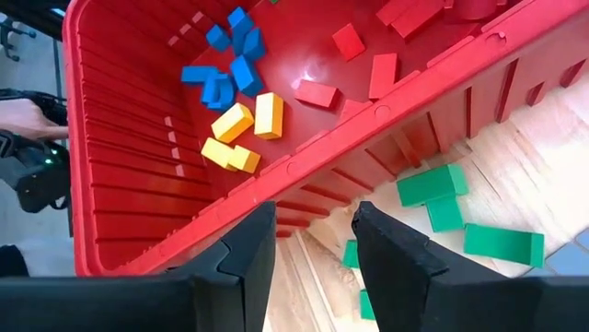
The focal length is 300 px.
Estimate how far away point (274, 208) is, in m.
0.099
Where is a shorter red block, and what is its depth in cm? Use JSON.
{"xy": [316, 93], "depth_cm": 42.2}
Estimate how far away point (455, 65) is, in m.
0.168
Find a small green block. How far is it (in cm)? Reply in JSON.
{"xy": [444, 212], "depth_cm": 30.1}
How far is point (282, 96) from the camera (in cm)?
46.4
